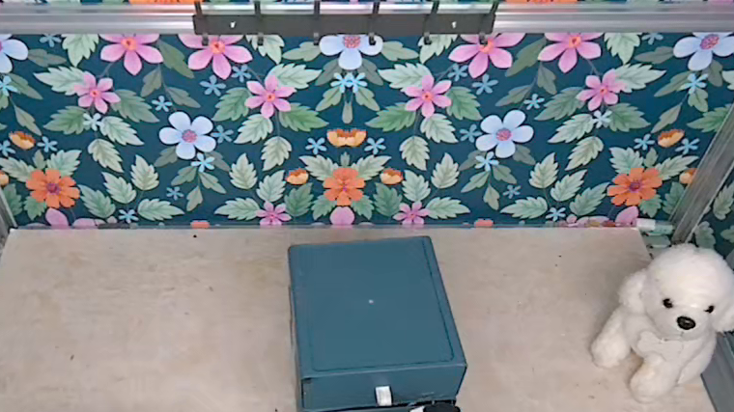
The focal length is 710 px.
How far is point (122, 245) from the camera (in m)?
1.217
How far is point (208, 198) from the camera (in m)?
1.212
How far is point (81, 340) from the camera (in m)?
1.086
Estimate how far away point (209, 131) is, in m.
1.115
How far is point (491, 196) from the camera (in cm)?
121.2
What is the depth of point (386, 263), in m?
0.884
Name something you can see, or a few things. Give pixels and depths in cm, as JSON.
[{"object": "white plush dog toy", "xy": [672, 314], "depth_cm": 90.6}]
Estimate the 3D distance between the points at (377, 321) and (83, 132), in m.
0.589
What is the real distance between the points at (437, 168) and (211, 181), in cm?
37.7
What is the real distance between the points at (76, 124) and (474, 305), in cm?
68.8
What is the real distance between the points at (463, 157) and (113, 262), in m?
0.606
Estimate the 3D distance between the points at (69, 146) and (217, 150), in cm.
24.0
